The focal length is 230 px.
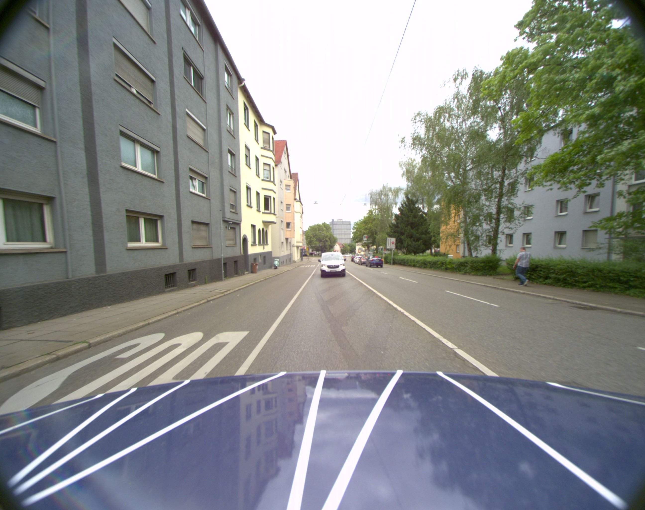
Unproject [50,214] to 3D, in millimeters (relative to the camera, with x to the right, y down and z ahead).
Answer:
(-6510, -1036, 5405)

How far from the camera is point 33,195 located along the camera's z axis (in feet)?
16.6

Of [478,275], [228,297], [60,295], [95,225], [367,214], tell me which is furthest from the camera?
[367,214]

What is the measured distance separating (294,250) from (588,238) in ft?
136

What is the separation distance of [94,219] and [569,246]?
95.5 ft

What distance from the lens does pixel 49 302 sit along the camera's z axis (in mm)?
5270

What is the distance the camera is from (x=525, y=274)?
10.6m

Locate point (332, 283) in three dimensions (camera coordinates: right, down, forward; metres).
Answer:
(0.49, 1.44, 12.67)

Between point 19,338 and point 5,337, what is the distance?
0.31 m

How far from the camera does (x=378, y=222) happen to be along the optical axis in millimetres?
52533

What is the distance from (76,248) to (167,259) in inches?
133

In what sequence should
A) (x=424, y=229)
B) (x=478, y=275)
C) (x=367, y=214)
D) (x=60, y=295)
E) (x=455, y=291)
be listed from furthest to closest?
(x=367, y=214) → (x=424, y=229) → (x=478, y=275) → (x=455, y=291) → (x=60, y=295)

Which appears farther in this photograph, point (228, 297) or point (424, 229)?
point (424, 229)

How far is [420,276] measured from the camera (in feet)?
56.3

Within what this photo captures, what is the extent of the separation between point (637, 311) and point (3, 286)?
50.8 feet

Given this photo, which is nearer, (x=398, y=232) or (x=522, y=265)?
(x=522, y=265)

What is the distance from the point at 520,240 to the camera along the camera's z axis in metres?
23.1

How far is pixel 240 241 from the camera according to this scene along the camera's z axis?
1725 centimetres

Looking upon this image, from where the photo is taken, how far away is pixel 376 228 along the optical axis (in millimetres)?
52793

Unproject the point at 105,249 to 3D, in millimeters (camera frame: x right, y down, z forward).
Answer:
(-6448, -243, 6700)

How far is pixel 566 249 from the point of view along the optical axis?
1864 centimetres

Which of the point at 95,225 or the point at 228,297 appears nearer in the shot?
the point at 95,225

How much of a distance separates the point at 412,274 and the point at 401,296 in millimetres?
11311
